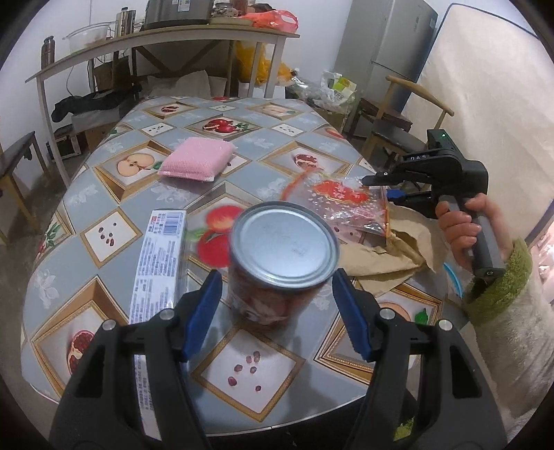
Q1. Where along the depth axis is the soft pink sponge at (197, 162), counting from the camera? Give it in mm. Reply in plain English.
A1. The scene depth at the soft pink sponge at (197, 162) is 256 mm.

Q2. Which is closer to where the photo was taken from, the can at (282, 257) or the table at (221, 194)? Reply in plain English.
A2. Comparing how far the can at (282, 257) and the table at (221, 194) are from the camera, the nearer is the can.

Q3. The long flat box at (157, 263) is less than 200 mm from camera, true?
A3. Yes.

